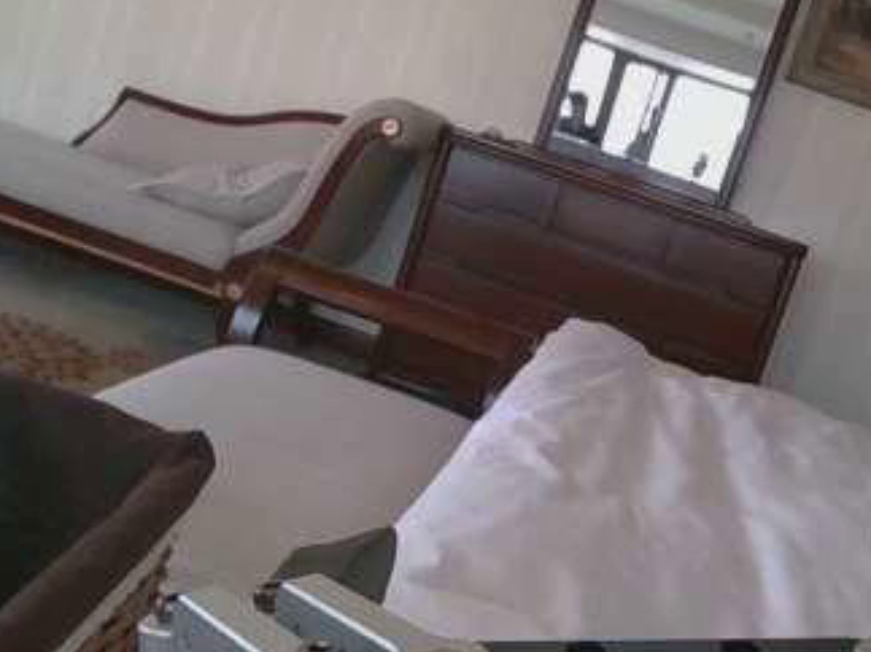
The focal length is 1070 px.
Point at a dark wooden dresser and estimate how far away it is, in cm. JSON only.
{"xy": [535, 238], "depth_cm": 315.9}
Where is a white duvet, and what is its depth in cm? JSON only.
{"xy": [608, 453], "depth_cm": 99.0}
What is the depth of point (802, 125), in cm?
357.3
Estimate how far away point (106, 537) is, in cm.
45.2
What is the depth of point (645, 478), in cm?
96.7
